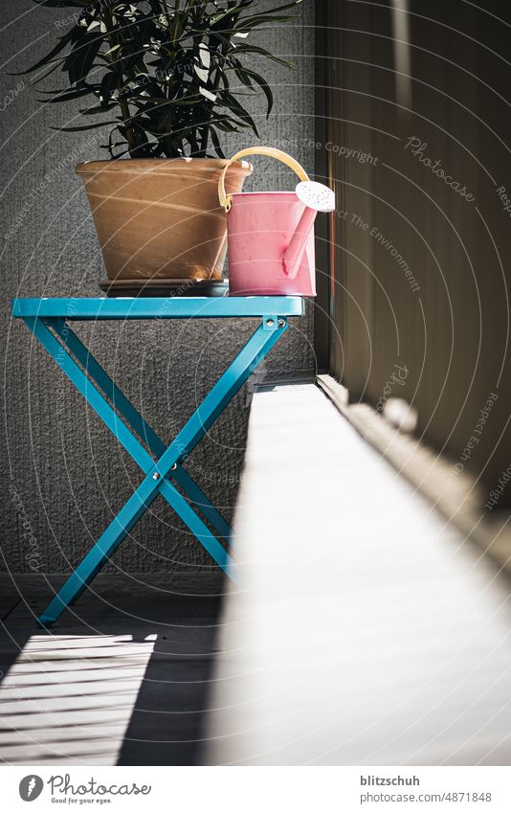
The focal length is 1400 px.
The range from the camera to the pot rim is 2.2 metres.
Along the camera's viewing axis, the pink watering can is 2.2 metres out.
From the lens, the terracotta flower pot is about 2.2 metres away.
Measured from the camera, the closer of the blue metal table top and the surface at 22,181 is the blue metal table top.
